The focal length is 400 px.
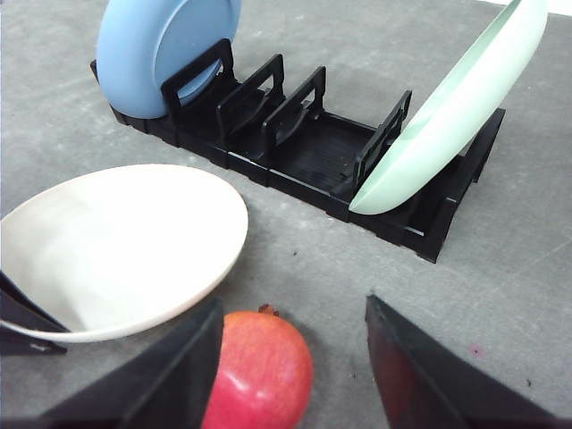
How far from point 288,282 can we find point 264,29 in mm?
431

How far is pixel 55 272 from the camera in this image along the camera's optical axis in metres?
0.327

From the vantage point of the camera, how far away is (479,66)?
8.41 inches

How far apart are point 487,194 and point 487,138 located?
80 mm

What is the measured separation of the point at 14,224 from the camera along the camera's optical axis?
327 millimetres

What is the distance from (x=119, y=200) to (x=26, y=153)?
0.612ft

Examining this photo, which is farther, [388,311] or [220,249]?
[220,249]

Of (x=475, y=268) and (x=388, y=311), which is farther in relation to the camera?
(x=475, y=268)

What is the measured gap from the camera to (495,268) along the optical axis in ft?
1.092

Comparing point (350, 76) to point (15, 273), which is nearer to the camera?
point (15, 273)

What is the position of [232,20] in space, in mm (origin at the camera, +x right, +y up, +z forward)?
(-67, 213, 447)

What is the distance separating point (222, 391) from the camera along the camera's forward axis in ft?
0.737

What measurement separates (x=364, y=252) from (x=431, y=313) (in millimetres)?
73

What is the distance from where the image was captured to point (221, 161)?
0.425 m

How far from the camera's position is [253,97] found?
46.5 centimetres

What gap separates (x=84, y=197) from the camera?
364 mm

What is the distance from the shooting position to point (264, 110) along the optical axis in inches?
17.95

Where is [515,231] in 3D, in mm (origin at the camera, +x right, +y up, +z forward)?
(193, -15, 354)

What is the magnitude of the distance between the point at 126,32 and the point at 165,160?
0.142m

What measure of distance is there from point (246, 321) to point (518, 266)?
0.230m

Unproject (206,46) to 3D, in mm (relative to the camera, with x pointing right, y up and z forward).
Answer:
(-93, 179, 435)

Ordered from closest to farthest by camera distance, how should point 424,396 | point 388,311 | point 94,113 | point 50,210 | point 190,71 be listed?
1. point 424,396
2. point 388,311
3. point 50,210
4. point 190,71
5. point 94,113

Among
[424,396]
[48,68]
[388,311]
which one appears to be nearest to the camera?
[424,396]
